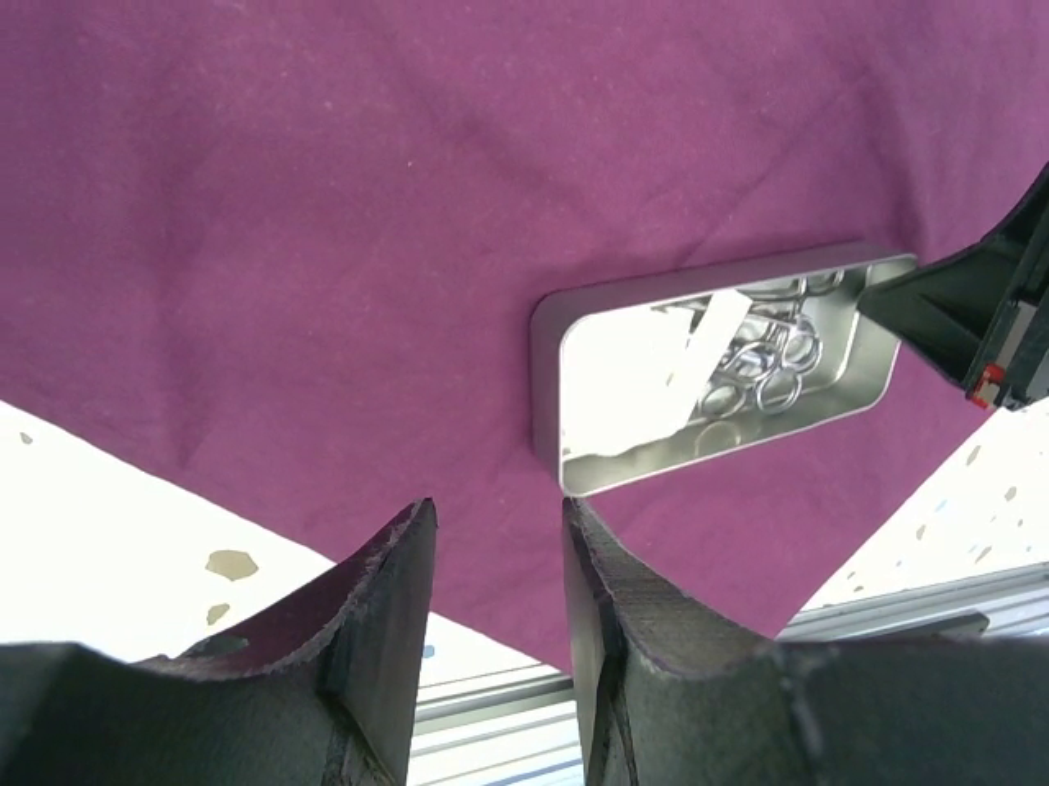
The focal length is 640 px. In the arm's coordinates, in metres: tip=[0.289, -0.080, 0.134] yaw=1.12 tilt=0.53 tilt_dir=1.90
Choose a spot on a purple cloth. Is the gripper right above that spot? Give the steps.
Purple cloth: at (292, 220)
Going straight down, the gripper lands at: (389, 329)
Error right in the picture ≈ -0.029 m
Error up in the picture ≈ 0.044 m
Picture right, in the arm's axes = (cos(yaw), sin(yaw)) = (cos(1.12), sin(1.12)) = (0.436, 0.900)
Picture up, in the arm's axes = (-sin(yaw), cos(yaw)) = (-0.900, 0.436)
Move = error right · picture right + error up · picture up = -0.029 · (0.436, 0.900) + 0.044 · (-0.900, 0.436) = (-0.052, -0.007) m
New position = tip + move = (0.289, -0.080) + (-0.052, -0.007) = (0.237, -0.087) m
Distance to move = √((-0.052)² + (-0.007)²) = 0.052 m
Lined up (within 0.02 m)? 0.052 ≥ 0.02, so no
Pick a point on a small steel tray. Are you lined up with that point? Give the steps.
Small steel tray: at (846, 383)
Going straight down, the gripper lands at: (389, 329)
Error right in the picture ≈ 0.255 m
Error up in the picture ≈ -0.068 m
Picture right, in the arm's axes = (cos(yaw), sin(yaw)) = (cos(1.12), sin(1.12)) = (0.436, 0.900)
Picture up, in the arm's axes = (-sin(yaw), cos(yaw)) = (-0.900, 0.436)
Move = error right · picture right + error up · picture up = 0.255 · (0.436, 0.900) + (-0.068) · (-0.900, 0.436) = (0.172, 0.200) m
New position = tip + move = (0.289, -0.080) + (0.172, 0.200) = (0.461, 0.120) m
Distance to move = √(0.172² + 0.200²) = 0.264 m
Lined up (within 0.02 m)? 0.264 ≥ 0.02, so no
